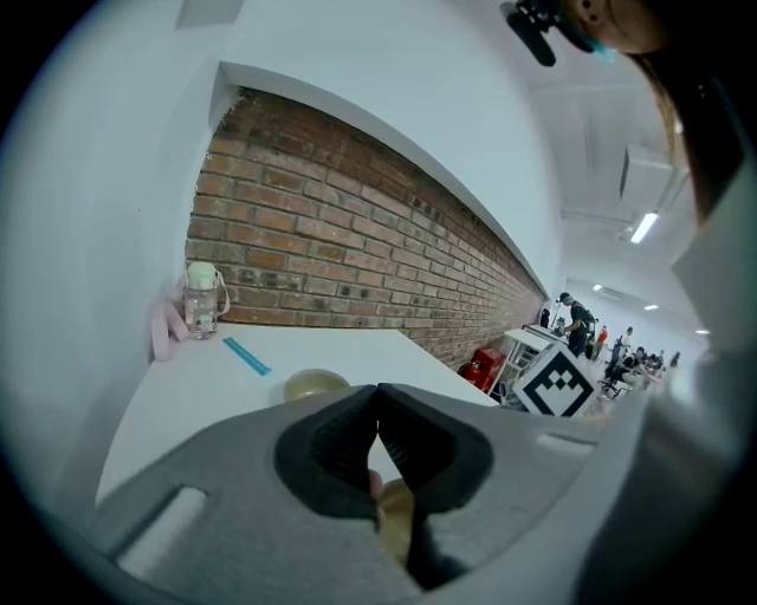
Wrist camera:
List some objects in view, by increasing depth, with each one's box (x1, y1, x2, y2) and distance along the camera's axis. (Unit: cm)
1. beige bowl: [284, 370, 350, 403]; 30.8 cm
2. blue strip: [224, 337, 272, 376]; 33.4 cm
3. red box: [472, 347, 506, 393]; 140.0 cm

